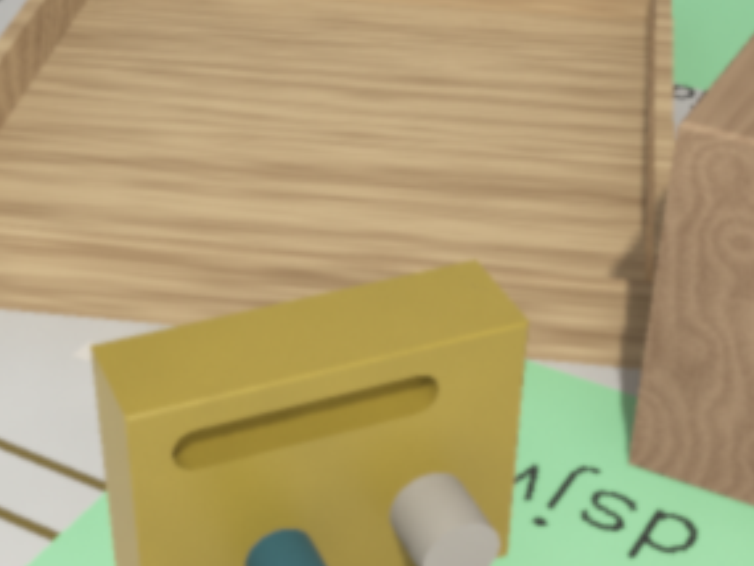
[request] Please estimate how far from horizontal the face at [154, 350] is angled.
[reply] 0°
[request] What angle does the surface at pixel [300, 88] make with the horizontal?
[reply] 0°
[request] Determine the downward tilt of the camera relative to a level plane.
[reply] 34°
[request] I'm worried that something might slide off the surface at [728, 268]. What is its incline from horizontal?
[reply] 90°
